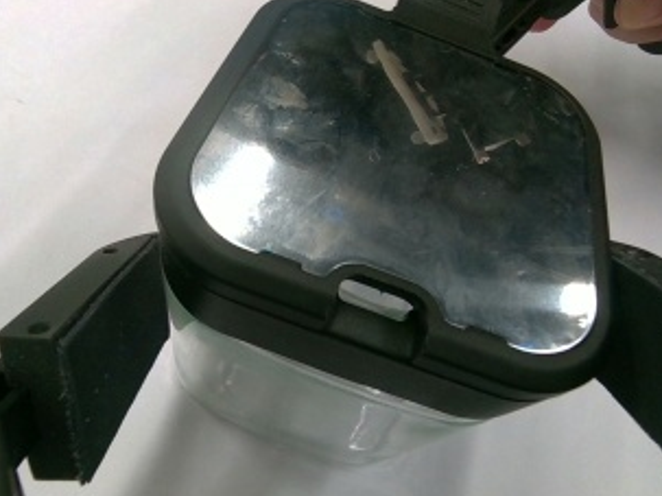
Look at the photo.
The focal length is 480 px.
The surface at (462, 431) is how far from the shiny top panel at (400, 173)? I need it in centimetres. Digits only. 10.0
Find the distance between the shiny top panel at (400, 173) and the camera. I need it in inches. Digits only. 3.3
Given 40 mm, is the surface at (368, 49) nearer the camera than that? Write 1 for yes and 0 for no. 0
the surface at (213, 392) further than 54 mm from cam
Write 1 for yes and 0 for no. 1
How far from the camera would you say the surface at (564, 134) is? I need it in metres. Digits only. 0.100
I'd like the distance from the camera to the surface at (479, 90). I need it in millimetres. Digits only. 91
